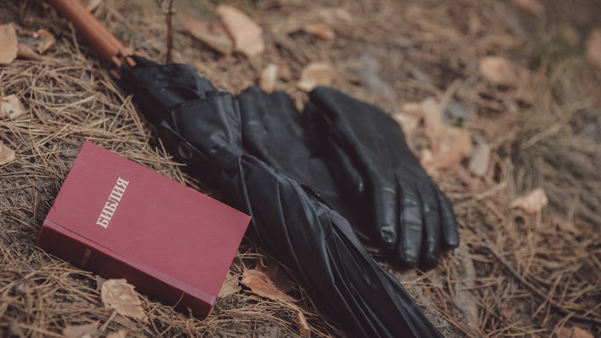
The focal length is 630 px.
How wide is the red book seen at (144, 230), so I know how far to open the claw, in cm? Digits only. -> 10.1
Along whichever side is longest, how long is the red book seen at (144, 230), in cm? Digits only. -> 17.0
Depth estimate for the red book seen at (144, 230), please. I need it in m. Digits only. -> 0.578
